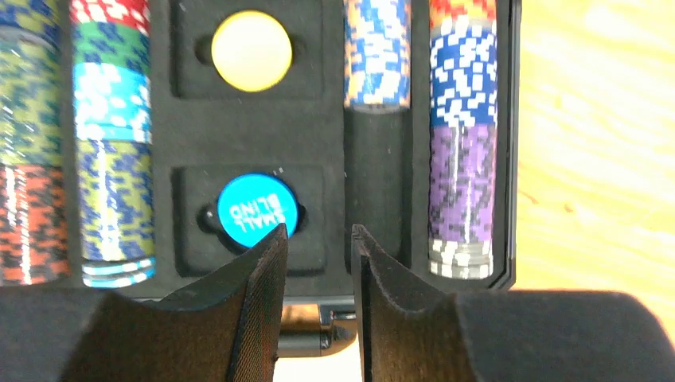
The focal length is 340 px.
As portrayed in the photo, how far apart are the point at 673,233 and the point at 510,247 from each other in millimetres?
173

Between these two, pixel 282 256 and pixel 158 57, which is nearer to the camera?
pixel 282 256

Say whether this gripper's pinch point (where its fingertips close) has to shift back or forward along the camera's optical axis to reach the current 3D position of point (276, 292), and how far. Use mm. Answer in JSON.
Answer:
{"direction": "back", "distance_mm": 40}

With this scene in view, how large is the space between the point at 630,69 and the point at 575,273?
0.543 feet

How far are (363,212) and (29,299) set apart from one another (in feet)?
0.663

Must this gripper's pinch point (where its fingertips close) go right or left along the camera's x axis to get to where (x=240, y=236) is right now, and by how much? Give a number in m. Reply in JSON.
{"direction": "left", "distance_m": 0.054}

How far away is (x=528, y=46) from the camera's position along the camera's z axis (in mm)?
260

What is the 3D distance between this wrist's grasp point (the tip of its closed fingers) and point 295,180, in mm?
75

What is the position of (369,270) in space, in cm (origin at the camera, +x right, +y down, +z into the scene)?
(1.0, 2.2, 9.2)

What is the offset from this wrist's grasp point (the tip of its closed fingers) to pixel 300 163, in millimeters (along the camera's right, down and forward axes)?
(-14, -35, 56)

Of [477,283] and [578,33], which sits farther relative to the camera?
[578,33]

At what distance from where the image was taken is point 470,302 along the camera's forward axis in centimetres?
3.3

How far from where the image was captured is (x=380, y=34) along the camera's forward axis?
187mm

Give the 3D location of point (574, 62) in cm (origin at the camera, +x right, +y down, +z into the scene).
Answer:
(18.6, -9.8, 26.2)

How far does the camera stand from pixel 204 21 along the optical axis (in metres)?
0.212

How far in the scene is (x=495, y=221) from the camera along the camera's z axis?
0.212 meters

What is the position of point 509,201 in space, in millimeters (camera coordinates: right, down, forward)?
(108, 8, 211)

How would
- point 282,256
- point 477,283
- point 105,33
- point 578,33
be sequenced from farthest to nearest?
point 578,33 → point 477,283 → point 105,33 → point 282,256

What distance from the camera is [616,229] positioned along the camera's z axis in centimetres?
27.1

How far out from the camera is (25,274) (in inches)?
7.44

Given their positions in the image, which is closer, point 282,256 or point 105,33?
point 282,256

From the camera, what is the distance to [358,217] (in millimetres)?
228

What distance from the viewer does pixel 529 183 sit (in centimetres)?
26.6

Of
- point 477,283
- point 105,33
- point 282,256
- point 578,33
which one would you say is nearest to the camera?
point 282,256

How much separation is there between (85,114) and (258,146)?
9.3cm

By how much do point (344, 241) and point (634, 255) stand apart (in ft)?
0.801

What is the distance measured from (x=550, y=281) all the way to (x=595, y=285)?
1.48 inches
